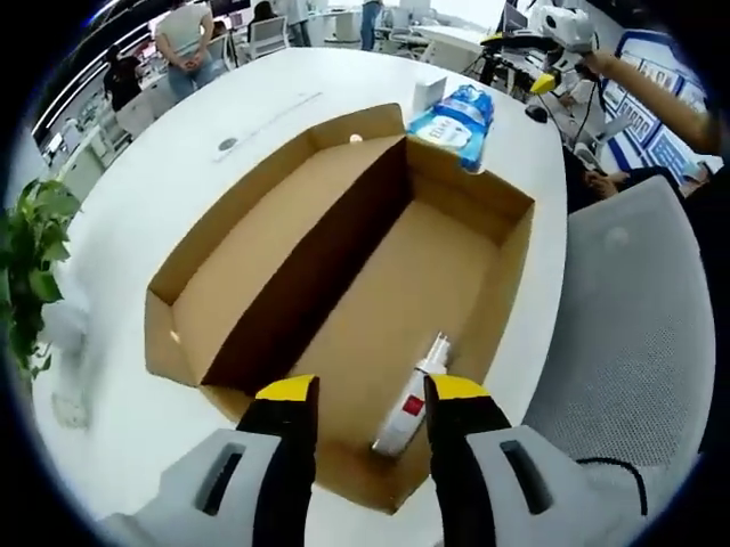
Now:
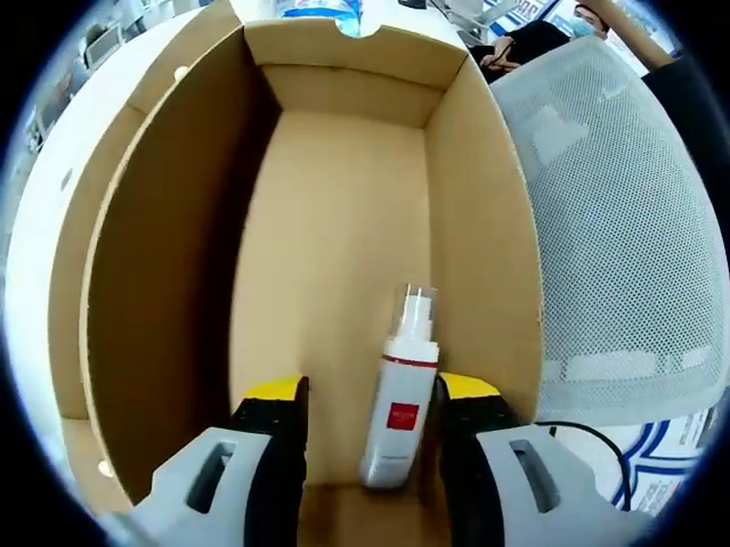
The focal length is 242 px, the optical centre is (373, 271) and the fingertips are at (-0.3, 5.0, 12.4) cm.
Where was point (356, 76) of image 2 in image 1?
[462, 195]
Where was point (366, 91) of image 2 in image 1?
[466, 206]
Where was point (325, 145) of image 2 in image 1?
[431, 234]
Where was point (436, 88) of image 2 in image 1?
[510, 219]
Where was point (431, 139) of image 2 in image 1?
[498, 253]
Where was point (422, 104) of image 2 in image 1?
[499, 227]
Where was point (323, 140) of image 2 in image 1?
[431, 230]
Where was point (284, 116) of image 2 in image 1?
[413, 203]
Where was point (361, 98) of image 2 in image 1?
[462, 209]
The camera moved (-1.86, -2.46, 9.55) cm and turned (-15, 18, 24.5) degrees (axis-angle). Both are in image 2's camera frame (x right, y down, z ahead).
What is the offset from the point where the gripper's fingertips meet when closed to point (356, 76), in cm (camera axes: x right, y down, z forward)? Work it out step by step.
In image 1: (462, 195)
Lens distortion: too large to triangulate
Depth by eye ≈ 13.2 cm
Right of the camera ≈ -1.2 cm
Down from the camera ≈ -14.0 cm
Offset = (right, down, depth) - fingertips = (-1.2, -14.0, 13.2) - (-0.3, 5.0, 12.4) = (-0.9, -19.0, 0.8) cm
Would closing now pinch that exact spot? no
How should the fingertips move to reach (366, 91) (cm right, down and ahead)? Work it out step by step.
In image 1: (466, 206)
Lens distortion: too large to triangulate
Depth by eye ≈ 14.7 cm
Right of the camera ≈ -0.5 cm
Down from the camera ≈ -13.7 cm
Offset = (right, down, depth) - fingertips = (-0.5, -13.7, 14.7) - (-0.3, 5.0, 12.4) = (-0.2, -18.7, 2.3) cm
Would closing now pinch that exact spot? no
